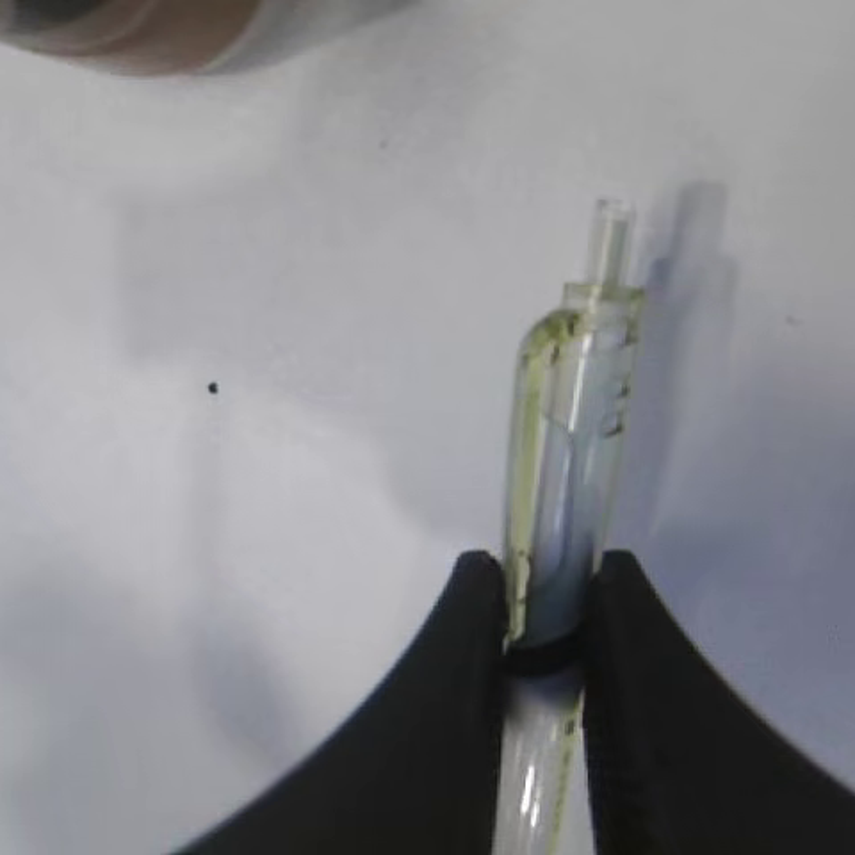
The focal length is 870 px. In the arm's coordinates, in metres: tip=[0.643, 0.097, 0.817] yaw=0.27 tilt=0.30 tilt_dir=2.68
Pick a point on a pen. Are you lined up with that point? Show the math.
Pen: pixel (565, 446)
Where the gripper would land: (565, 523)
Gap right in the picture ≈ 0.003 m
Gap up in the picture ≈ 0.018 m
Picture right, in the arm's axes = (cos(yaw), sin(yaw)) = (cos(0.27), sin(0.27)) = (0.964, 0.267)
Picture up, in the arm's axes = (-sin(yaw), cos(yaw)) = (-0.267, 0.964)
Move = gap right × picture right + gap up × picture up = 0.003 × (0.964, 0.267) + 0.018 × (-0.267, 0.964) = (-0.002, 0.018) m
Goal = tip + move = (0.643, 0.097) + (-0.002, 0.018) = (0.641, 0.115) m
Length of the move = √((-0.002)² + 0.018²) = 0.018 m
Lined up (within 0.02 m)? 0.018 < 0.02, so yes
